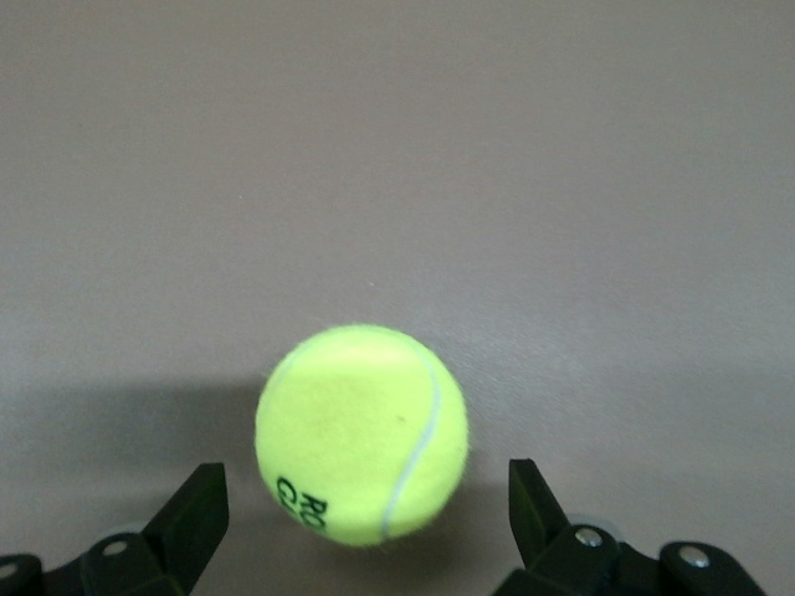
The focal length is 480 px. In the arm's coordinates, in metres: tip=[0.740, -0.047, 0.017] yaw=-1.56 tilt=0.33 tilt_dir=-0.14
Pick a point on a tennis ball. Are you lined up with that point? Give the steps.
Tennis ball: at (360, 441)
Spot straight below the gripper: (368, 474)
Offset right in the picture ≈ -0.002 m
Offset up in the picture ≈ 0.013 m
Picture right, in the arm's axes = (cos(yaw), sin(yaw)) = (cos(-1.56), sin(-1.56)) = (0.011, -1.000)
Picture up, in the arm's axes = (-sin(yaw), cos(yaw)) = (1.000, 0.011)
Move = offset right × picture right + offset up × picture up = -0.002 × (0.011, -1.000) + 0.013 × (1.000, 0.011) = (0.013, 0.002) m
Goal = tip + move = (0.740, -0.047) + (0.013, 0.002) = (0.753, -0.045) m
Distance to move = √(0.013² + 0.002²) = 0.013 m
Lined up (within 0.02 m)? 0.013 < 0.02, so yes
